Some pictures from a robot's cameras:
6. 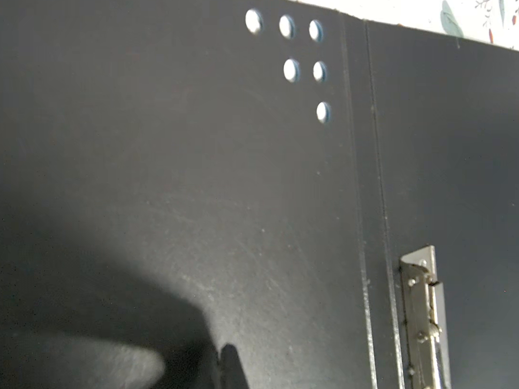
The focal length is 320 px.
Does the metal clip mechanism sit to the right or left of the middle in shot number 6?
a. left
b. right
b
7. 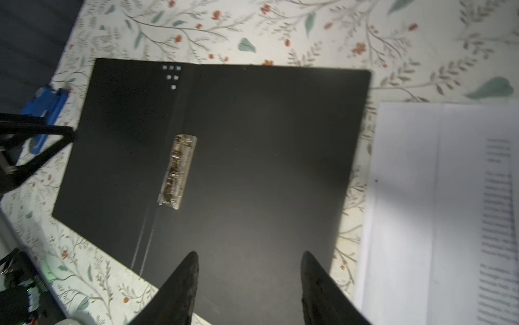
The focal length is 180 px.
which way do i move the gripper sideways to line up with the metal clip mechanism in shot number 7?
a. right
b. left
b
